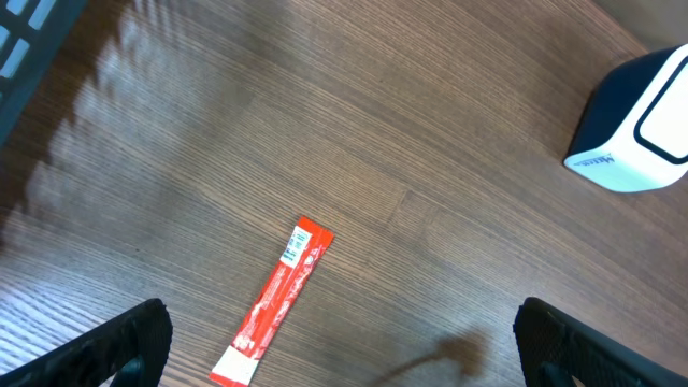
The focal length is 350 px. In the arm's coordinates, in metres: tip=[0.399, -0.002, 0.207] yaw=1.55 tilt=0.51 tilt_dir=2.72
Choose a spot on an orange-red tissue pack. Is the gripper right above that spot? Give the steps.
Orange-red tissue pack: pixel (312, 238)
Going straight down, the gripper lands at: (290, 234)
Error right in the picture ≈ 0.020 m
Error up in the picture ≈ -0.004 m
Picture right, in the arm's axes = (cos(yaw), sin(yaw)) = (cos(1.55), sin(1.55)) = (0.021, 1.000)
Picture up, in the arm's axes = (-sin(yaw), cos(yaw)) = (-1.000, 0.021)
Move = error right × picture right + error up × picture up = 0.020 × (0.021, 1.000) + (-0.004) × (-1.000, 0.021) = (0.004, 0.020) m
Target = tip + move = (0.399, -0.002) + (0.004, 0.020) = (0.403, 0.018) m
Length of the move = √(0.004² + 0.020²) = 0.02040 m
Lined up (within 0.02 m)? 0.02040 ≥ 0.02, so no
